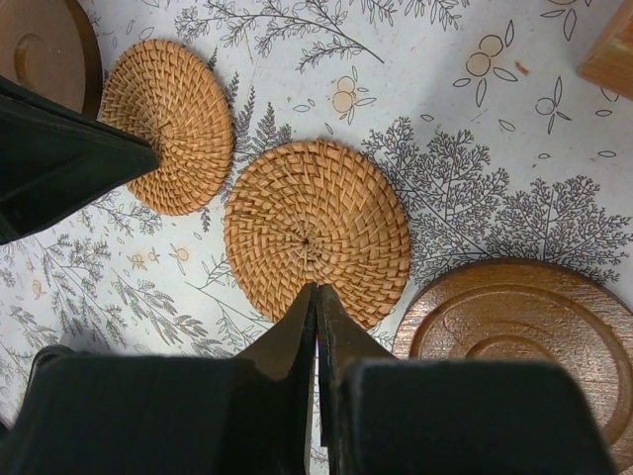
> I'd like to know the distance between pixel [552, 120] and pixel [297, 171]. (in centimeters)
approximately 11.3 cm
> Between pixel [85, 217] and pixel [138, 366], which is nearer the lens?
pixel [138, 366]
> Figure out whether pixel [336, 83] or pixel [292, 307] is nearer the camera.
pixel [292, 307]
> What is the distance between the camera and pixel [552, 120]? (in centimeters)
approximately 15.2 cm
